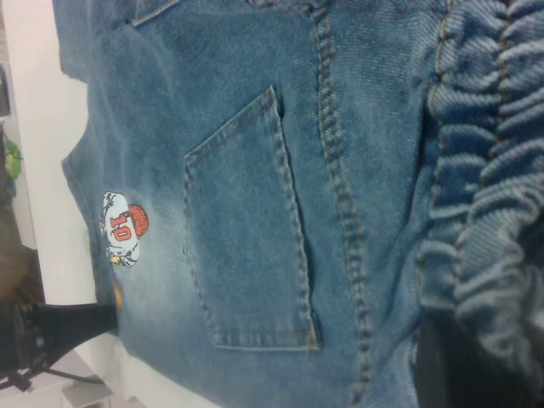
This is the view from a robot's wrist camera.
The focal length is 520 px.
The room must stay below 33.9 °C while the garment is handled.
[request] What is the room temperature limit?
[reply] 33.9 °C
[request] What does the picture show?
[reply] A blue denim garment with an elastic waistband lies on a white table.
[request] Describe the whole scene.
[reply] A faded blue denim garment is spread on a white surface, with a stitched pocket and a small red, white and orange graphic in view. Its gathered waistband is on the right. Black gripper parts show at the lower left and lower right, and there is some clutter in the background on the left.
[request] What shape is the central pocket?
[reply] Five-sided, with a pointed end
[request] Estimate the distance that separates the patch pocket at x=246, y=230 and the ruched waistband at x=484, y=170. Give it in millimetres. Tell me briefly.
[reply] Estimated: 145 mm.
[request] Quick one: depth of the patch pocket at x=246, y=230? Give it in millimetres. Tell me briefly.
[reply] Depth: 268 mm.
